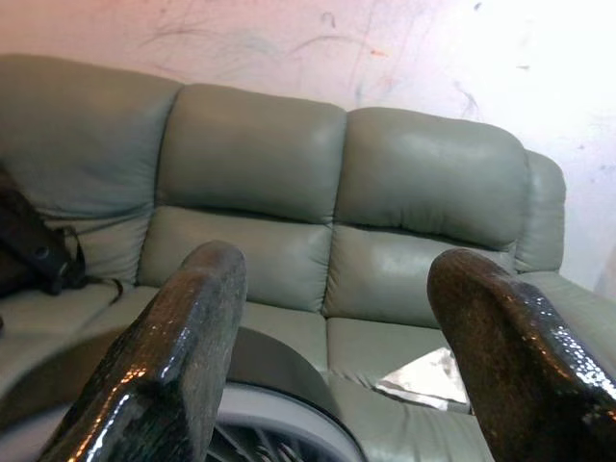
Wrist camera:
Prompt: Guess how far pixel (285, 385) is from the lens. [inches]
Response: 9.0 inches from the camera.

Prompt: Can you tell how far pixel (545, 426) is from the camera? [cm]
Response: Close to 6.0 centimeters.

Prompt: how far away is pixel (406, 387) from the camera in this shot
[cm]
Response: Around 78.3 centimeters.

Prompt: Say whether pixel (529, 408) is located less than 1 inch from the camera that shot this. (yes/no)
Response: No

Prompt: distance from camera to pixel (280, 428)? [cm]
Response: Roughly 21.0 centimeters from the viewpoint.

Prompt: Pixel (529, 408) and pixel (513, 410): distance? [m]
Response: Somewhere around 0.005 meters.

